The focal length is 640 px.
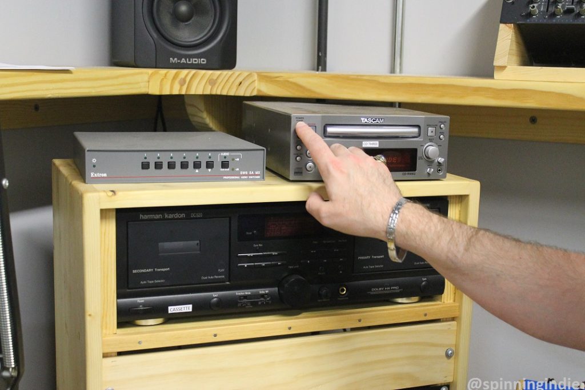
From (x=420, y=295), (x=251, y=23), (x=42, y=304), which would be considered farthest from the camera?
(x=251, y=23)

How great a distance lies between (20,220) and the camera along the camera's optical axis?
1110 millimetres

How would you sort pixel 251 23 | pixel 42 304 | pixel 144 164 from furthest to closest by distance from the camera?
pixel 251 23 > pixel 42 304 > pixel 144 164

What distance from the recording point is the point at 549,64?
110 cm

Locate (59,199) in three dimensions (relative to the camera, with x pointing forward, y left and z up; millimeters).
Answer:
(951, 345, -7)

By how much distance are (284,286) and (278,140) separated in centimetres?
21

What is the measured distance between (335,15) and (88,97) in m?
0.56

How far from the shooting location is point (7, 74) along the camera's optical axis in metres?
0.75

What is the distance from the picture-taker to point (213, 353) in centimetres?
86

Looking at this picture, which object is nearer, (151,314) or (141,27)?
(151,314)

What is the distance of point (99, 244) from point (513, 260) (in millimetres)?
505

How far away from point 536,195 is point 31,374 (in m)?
1.02

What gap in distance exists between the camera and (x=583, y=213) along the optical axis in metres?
1.25

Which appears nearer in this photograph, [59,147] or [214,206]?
[214,206]

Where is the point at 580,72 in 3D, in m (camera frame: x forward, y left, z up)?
(0.91, -0.41, 0.17)

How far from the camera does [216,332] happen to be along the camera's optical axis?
869 mm

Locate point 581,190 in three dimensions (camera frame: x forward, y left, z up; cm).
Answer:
(124, -56, 1)

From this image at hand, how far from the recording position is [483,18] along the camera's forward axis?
129 centimetres

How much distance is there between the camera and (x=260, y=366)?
2.91ft

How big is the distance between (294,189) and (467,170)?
1.96ft

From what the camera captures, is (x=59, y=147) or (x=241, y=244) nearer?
(x=241, y=244)

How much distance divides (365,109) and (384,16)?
482mm

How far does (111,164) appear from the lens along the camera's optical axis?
0.82 meters
